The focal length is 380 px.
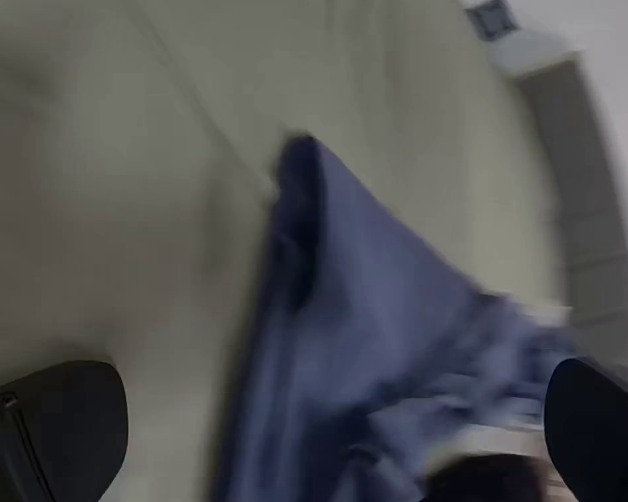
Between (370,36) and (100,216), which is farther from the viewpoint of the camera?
(370,36)

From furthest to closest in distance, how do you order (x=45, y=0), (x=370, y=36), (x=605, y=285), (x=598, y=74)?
1. (x=598, y=74)
2. (x=605, y=285)
3. (x=370, y=36)
4. (x=45, y=0)

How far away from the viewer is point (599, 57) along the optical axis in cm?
111.2

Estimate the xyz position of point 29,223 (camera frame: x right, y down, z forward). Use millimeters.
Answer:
(-78, -4, 86)

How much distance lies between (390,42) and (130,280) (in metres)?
0.284

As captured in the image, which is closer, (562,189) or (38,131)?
(38,131)

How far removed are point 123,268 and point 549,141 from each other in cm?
134.7

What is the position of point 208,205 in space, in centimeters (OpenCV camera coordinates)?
(-3.8, -1.5, 13.1)

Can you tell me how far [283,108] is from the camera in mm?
168

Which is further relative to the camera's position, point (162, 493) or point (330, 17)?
point (330, 17)

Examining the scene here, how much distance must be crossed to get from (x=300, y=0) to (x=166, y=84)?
0.406 ft

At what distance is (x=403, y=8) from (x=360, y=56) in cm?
16.1

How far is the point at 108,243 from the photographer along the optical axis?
0.336 ft

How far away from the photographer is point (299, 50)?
184mm

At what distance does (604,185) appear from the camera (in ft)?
3.039

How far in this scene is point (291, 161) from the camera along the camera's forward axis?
16.6cm

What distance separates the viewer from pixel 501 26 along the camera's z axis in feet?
3.527

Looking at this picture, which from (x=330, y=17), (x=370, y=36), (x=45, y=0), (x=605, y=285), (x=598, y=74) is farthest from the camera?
(x=598, y=74)

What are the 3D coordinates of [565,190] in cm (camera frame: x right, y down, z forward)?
(79.2, -16.3, 101.2)

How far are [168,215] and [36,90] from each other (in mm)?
59

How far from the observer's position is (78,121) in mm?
98

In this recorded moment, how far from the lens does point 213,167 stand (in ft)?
0.439

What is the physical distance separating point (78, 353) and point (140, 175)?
0.058 metres
